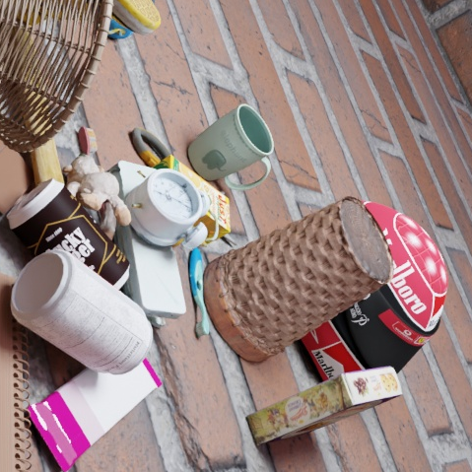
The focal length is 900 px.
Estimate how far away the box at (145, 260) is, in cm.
106.6
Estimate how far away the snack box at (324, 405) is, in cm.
112.6
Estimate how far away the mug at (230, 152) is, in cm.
130.1
